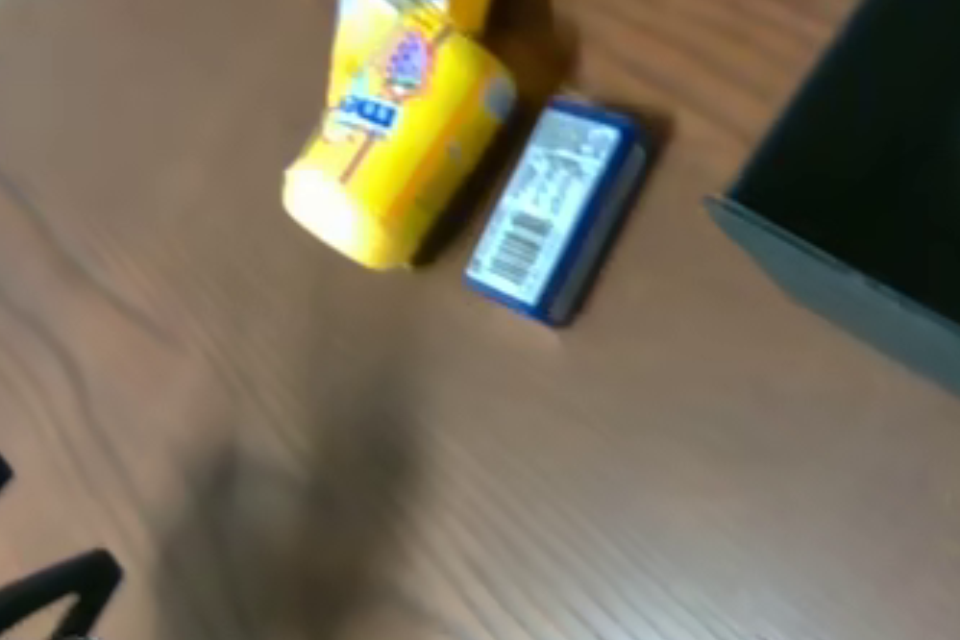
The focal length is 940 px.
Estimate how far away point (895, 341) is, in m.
0.246
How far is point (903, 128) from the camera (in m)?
0.271
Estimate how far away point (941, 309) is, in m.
0.270
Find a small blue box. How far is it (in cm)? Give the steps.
Location: (563, 203)
Opposite edges: (513, 306), (606, 111)
Size in the image = √((606 - 513)² + (306 - 111)²) = 216 px
Actual size ≈ 7.6 cm
Depth = focal length · actual size / size in the image = 940 · 7.6 / 216 = 33.1 cm
